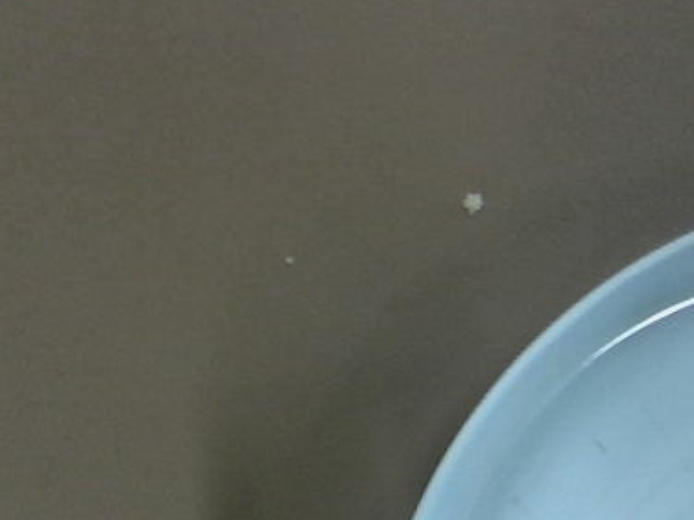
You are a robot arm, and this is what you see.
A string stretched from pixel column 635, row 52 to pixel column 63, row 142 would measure 4.3 inches.
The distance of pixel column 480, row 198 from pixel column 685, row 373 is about 2.0 inches.
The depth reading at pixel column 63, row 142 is 6.2 inches.
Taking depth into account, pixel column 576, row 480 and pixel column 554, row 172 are 2.3 inches apart.
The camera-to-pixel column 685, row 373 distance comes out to 6.3 inches.
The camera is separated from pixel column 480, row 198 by 6.5 inches.
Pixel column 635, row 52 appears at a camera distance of 6.7 inches.
